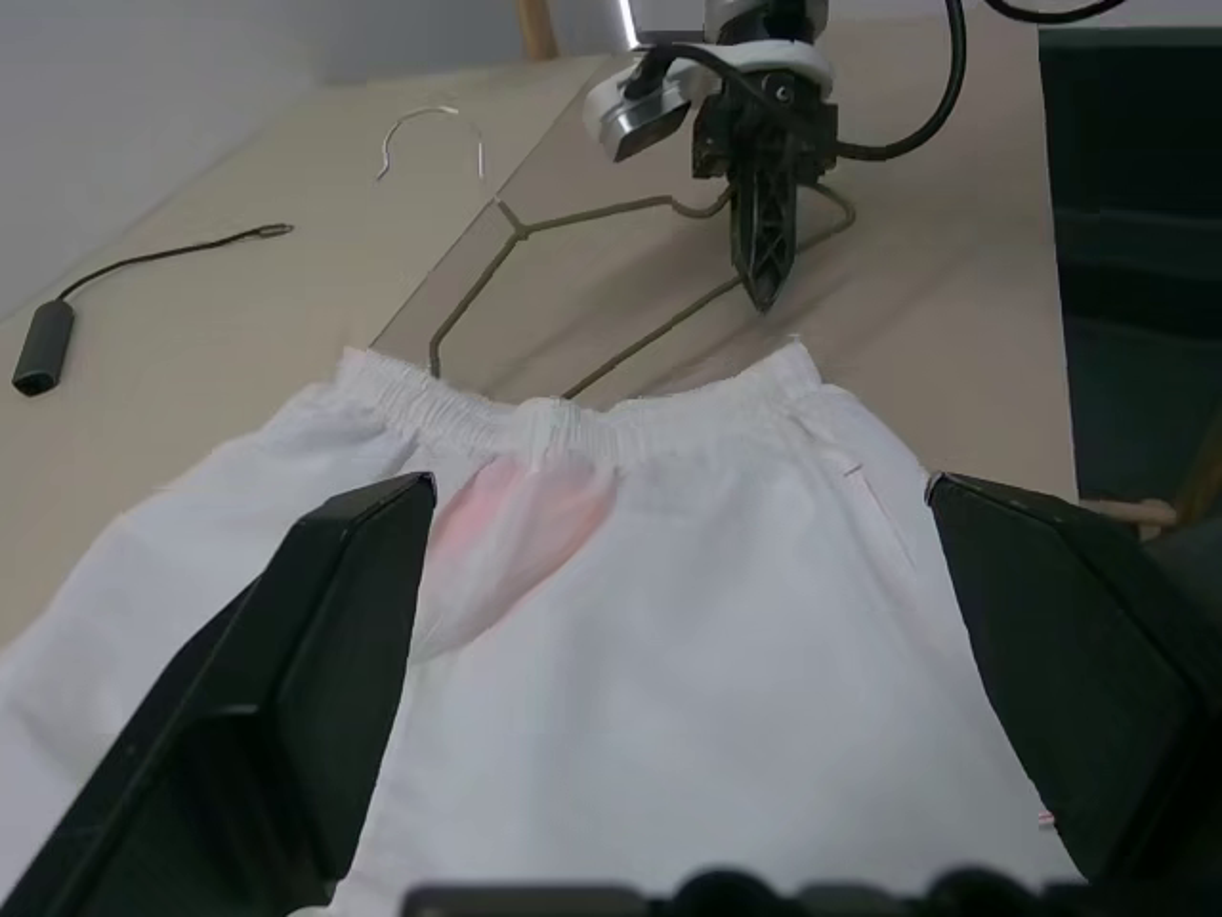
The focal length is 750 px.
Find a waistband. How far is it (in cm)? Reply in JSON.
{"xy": [642, 428], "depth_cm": 35.4}
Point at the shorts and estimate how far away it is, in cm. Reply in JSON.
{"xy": [690, 660], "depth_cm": 26.8}
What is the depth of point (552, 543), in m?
0.317
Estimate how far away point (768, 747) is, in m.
0.243
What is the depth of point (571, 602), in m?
0.294
